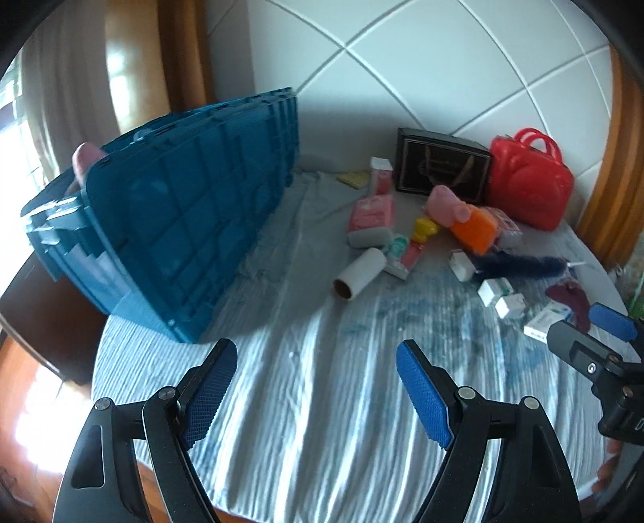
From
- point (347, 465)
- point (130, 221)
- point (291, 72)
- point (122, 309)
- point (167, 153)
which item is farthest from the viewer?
point (291, 72)

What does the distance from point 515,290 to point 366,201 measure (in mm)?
380

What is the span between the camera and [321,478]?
0.724 feet

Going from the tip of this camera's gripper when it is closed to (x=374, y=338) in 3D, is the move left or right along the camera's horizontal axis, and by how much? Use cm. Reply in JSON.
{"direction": "right", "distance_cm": 8.6}

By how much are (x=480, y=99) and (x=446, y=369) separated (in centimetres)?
77.2

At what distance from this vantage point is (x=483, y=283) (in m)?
0.412

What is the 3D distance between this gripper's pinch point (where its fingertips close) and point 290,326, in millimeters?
257

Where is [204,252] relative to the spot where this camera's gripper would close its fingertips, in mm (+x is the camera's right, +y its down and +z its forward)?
(-136, -62, 148)

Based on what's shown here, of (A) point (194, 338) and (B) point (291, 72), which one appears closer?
(A) point (194, 338)

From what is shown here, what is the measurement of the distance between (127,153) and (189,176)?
0.081 meters

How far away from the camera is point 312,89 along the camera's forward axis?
24.13 inches

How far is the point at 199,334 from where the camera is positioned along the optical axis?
1.168 feet

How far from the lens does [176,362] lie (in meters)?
0.335

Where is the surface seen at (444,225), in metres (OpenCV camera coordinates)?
(0.277, -0.106, 0.481)

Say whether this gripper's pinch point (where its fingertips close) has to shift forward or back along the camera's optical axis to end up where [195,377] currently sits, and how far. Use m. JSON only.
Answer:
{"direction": "back", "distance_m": 0.049}

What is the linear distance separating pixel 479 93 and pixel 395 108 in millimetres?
291

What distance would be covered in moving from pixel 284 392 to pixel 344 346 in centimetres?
11.0

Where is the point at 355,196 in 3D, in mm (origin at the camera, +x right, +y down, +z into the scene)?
(105, -214, 655)

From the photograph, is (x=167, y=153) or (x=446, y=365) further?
(x=446, y=365)

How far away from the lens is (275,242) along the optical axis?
52.8 cm

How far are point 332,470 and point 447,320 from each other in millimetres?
288

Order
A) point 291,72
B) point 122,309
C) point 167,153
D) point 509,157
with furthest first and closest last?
point 291,72 > point 509,157 > point 122,309 > point 167,153

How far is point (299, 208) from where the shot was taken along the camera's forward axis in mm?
618

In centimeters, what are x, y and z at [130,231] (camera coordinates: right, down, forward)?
(-16.0, -3.7, 16.7)

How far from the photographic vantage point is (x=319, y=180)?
0.732m

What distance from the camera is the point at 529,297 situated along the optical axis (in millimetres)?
378

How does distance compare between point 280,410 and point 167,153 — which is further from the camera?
point 280,410
